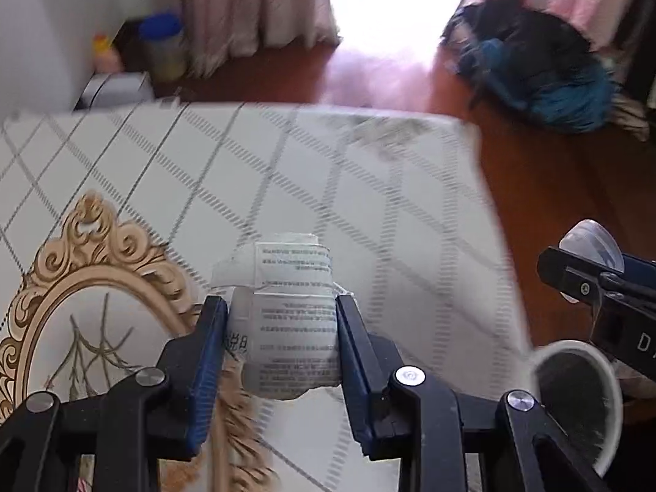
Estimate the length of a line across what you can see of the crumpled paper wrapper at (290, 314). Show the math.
Real span ≈ 3.2 cm
Endpoints: (229, 331), (335, 302)
Span in pixels = √((335 - 229)² + (331 - 302)²) = 110 px
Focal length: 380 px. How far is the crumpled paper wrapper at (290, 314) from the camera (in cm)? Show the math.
Depth = focal length · real span / span in pixels = 380 · 3.2 / 110 = 11.1 cm
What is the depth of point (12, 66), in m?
0.62
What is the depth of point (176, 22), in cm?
99.9
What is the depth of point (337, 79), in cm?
113.0
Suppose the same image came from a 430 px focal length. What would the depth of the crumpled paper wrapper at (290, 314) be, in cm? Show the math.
Depth = focal length · real span / span in pixels = 430 · 3.2 / 110 = 12.5 cm
